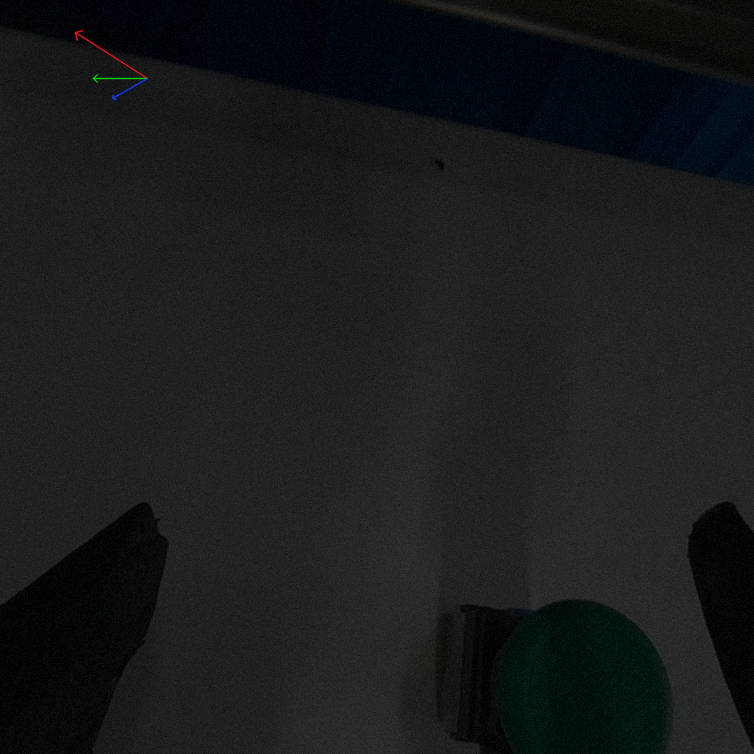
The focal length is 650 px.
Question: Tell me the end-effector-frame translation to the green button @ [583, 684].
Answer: Right by 0.035 meters, down by 0.048 meters, forward by 0.006 meters

